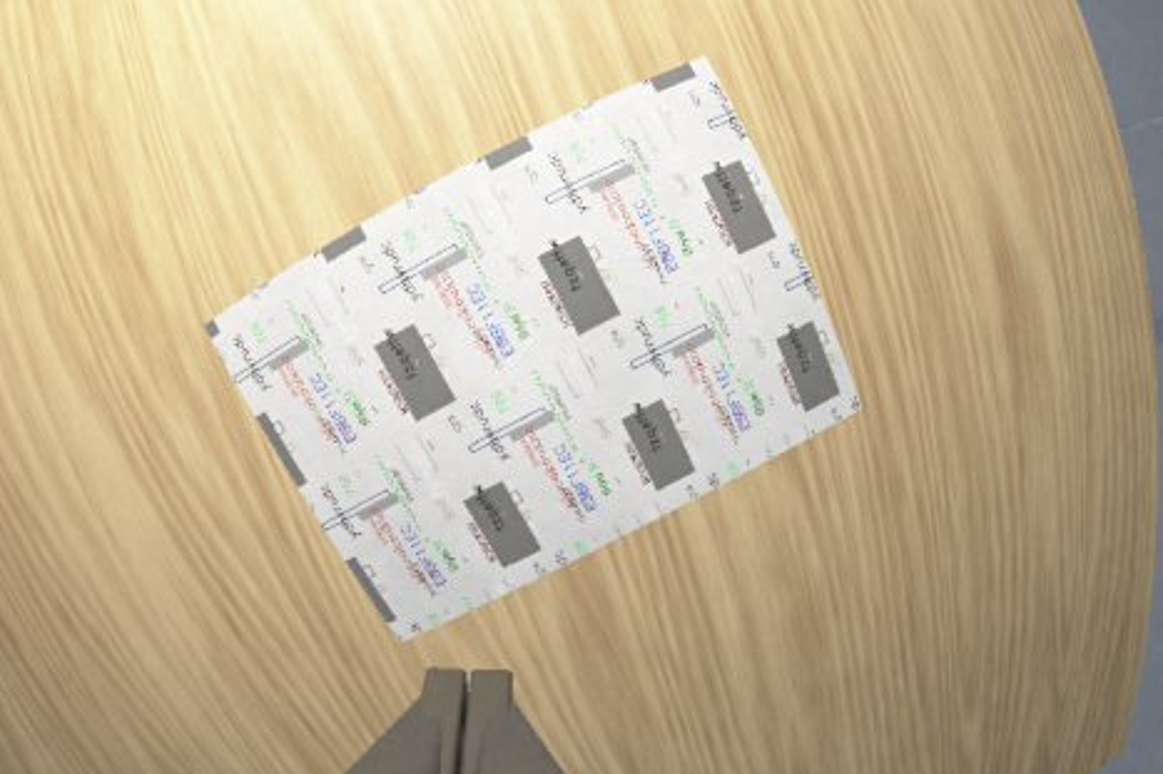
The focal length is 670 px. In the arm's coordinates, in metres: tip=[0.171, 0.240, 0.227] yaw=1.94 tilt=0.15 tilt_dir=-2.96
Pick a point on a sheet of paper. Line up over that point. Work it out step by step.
Sheet of paper: pixel (541, 349)
Going straight down, the gripper lands at: (495, 423)
Gap right in the picture ≈ 0.023 m
Gap up in the picture ≈ 0.038 m
Picture right, in the arm's axes = (cos(yaw), sin(yaw)) = (cos(1.94), sin(1.94)) = (-0.361, 0.933)
Picture up, in the arm's axes = (-sin(yaw), cos(yaw)) = (-0.933, -0.361)
Move = gap right * picture right + gap up * picture up = 0.023 * (-0.361, 0.933) + 0.038 * (-0.933, -0.361) = (-0.044, 0.008) m
Goal = tip + move = (0.171, 0.240) + (-0.044, 0.008) = (0.127, 0.248) m
Distance to move = sqrt((-0.044)^2 + 0.008^2) = 0.045 m
Already lined up (within 0.02 m)? 0.045 >= 0.02, so no
